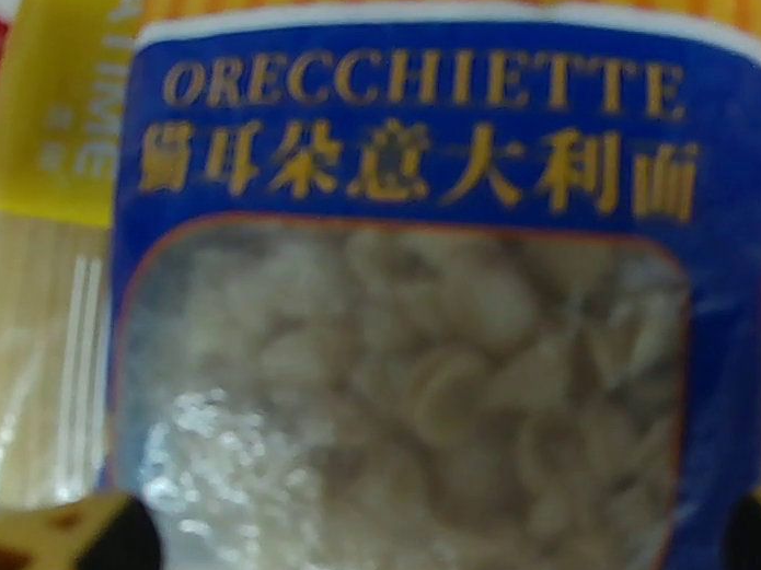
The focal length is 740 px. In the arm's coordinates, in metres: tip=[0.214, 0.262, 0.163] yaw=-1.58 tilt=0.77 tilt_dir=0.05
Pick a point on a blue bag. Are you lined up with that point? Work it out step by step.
Blue bag: at (408, 374)
Where the gripper would land if it went straight down: (469, 511)
Error right in the image ~ -0.011 m
Error up in the image ~ 0.028 m
Image right, in the arm's axes = (cos(yaw), sin(yaw)) = (cos(-1.58), sin(-1.58)) = (-0.009, -1.000)
Image up, in the arm's axes = (-sin(yaw), cos(yaw)) = (1.000, -0.009)
Move = error right * image right + error up * image up = -0.011 * (-0.009, -1.000) + 0.028 * (1.000, -0.009) = (0.028, 0.011) m
Target = tip + move = (0.214, 0.262) + (0.028, 0.011) = (0.242, 0.273) m
Distance to move = sqrt(0.028**2 + 0.011**2) = 0.030 m
Lined up (within 0.02 m)? 0.030 >= 0.02, so no
